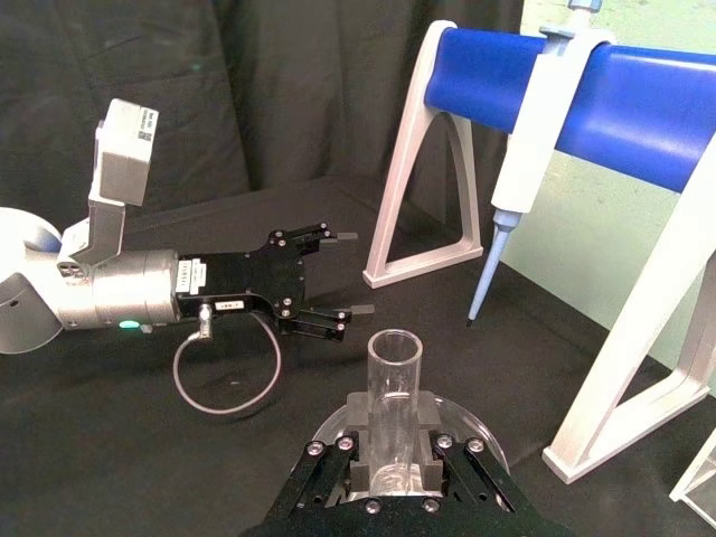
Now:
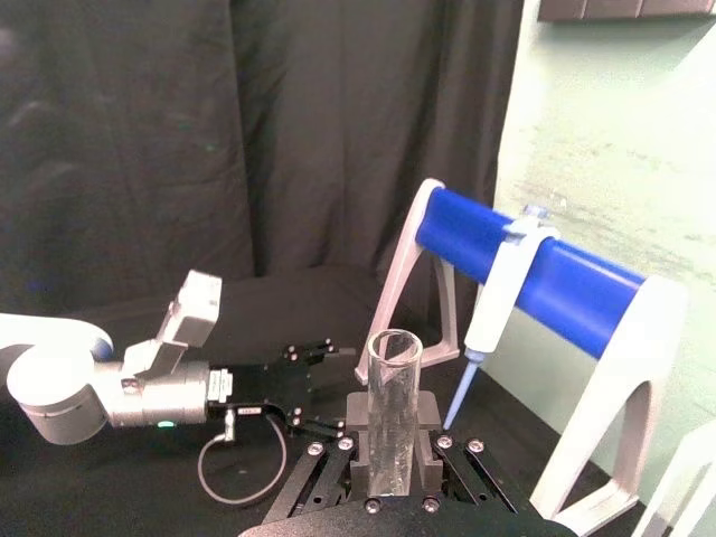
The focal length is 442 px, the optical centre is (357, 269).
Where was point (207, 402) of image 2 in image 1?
[175, 294]
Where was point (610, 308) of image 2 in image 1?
[699, 116]
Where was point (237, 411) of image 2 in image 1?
[215, 305]
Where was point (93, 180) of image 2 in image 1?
[46, 77]
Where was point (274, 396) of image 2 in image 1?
[258, 286]
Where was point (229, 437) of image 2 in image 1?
[205, 335]
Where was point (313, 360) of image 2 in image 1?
[306, 248]
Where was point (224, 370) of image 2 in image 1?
[196, 260]
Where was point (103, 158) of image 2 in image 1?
[52, 47]
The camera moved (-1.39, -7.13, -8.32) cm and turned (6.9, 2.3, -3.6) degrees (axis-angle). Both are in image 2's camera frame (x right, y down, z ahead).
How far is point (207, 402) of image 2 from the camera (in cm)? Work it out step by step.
Match in image 1: (175, 294)
Lens distortion: small
With the camera's turn undone = (175, 294) rotated by (-6.9, -2.3, 3.6) degrees = (148, 336)
Shift in y = 336 − 402 = -66 px
Pixels from centre = 336 − 269 = 67 px
Depth = (focal length × move down − pixels from centre × move ahead) ÷ shift = (442 × (-7.13) − 67 × (-8.32)) ÷ (-66) = (-3151.46 − (-557.44)) ÷ (-66) = -2594.02 ÷ (-66) = 39.3 cm
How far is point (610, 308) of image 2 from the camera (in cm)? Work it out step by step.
Match in image 1: (699, 116)
Lens distortion: small
With the camera's turn undone = (699, 116) rotated by (-6.9, -2.3, 3.6) degrees = (669, 197)
Shift in y = 197 − 308 = -111 px
Pixels from centre = 197 − 269 = -72 px
Depth = (focal length × move down − pixels from centre × move ahead) ÷ shift = (442 × (-7.13) − (-72) × (-8.32)) ÷ (-111) = (-3151.46 − 599.04) ÷ (-111) = -3750.5 ÷ (-111) = 33.8 cm
